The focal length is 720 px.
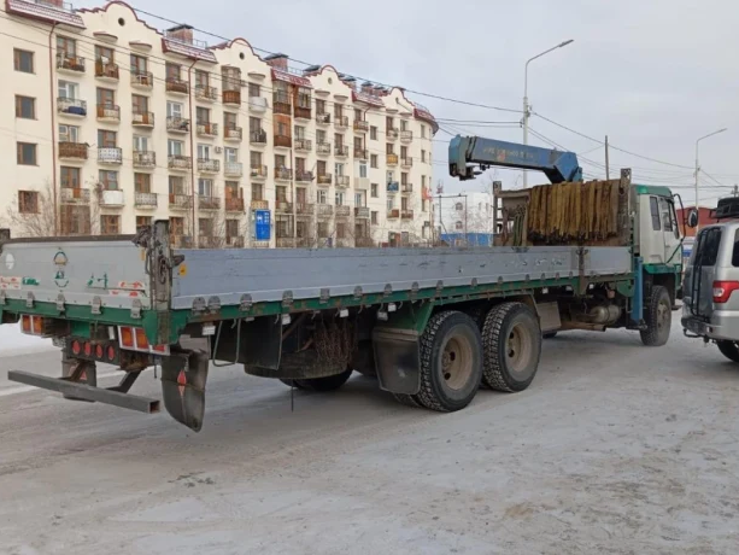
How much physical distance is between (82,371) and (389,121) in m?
65.2

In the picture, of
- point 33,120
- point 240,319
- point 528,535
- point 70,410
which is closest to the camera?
point 528,535

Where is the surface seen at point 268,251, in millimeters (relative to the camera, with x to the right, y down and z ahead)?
(-801, -205, 5706)

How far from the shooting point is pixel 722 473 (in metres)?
5.77

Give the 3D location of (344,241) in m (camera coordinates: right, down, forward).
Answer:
(-2.09, -2.93, 59.40)

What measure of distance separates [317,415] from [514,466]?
2.63m

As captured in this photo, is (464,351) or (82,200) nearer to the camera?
(464,351)

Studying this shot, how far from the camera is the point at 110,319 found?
5.45 metres

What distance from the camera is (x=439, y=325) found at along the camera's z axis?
779 centimetres

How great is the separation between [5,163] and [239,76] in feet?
65.3

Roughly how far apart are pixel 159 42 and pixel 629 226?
44522 millimetres

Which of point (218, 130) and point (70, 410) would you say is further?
point (218, 130)

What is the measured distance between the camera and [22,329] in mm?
6501

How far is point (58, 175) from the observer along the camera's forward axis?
43.1 meters

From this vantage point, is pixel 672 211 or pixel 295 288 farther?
pixel 672 211

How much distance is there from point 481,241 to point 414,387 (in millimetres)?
51704

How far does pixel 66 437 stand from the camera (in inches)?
271

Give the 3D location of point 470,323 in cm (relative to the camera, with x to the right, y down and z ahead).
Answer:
(115, 53, 823)

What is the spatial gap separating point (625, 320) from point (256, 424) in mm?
7256

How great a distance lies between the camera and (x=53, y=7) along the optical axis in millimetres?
42579

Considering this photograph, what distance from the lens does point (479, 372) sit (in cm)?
832

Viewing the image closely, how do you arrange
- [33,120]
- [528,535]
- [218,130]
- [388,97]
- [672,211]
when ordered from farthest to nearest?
[388,97] → [218,130] → [33,120] → [672,211] → [528,535]

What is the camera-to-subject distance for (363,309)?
741 cm
